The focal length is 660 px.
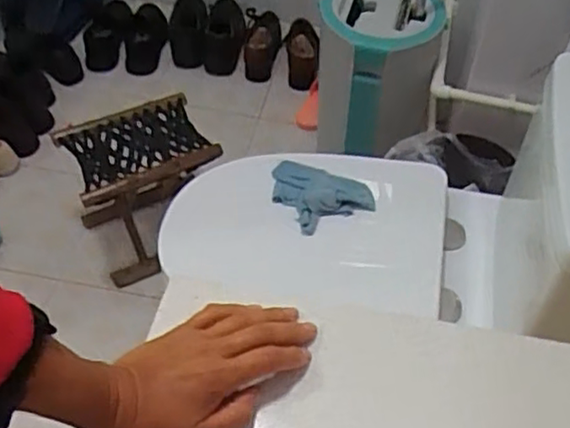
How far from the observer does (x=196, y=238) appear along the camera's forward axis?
1.18 meters

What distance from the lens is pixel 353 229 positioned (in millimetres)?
1159

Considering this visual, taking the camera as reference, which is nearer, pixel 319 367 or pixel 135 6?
pixel 319 367

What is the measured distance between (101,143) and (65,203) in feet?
1.10

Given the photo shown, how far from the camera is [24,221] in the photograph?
1586 millimetres

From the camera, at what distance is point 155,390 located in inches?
16.90

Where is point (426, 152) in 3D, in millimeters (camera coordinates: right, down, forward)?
(304, -132, 1406)

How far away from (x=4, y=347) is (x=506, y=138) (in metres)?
1.42

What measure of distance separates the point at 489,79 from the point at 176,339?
1208 millimetres

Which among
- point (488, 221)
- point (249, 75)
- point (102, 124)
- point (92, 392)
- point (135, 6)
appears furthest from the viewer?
point (135, 6)

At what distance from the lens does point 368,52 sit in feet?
4.74

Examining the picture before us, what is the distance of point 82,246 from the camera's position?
1.56m

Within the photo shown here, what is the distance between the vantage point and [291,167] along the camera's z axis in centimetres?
108.1

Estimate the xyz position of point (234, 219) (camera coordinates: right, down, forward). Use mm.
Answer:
(-86, 11, 1152)

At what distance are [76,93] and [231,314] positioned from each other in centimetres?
172.2

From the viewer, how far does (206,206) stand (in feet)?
3.77

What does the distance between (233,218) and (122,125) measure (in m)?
0.39

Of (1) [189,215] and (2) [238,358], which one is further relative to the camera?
(1) [189,215]

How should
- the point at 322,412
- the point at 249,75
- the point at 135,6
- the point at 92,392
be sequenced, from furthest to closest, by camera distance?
the point at 135,6
the point at 249,75
the point at 322,412
the point at 92,392

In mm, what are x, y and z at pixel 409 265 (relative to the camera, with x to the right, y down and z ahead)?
(220, 91, 1146)

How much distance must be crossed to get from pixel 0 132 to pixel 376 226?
108.3 cm

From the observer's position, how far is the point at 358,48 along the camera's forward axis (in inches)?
57.30

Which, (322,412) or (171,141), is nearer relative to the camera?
(322,412)
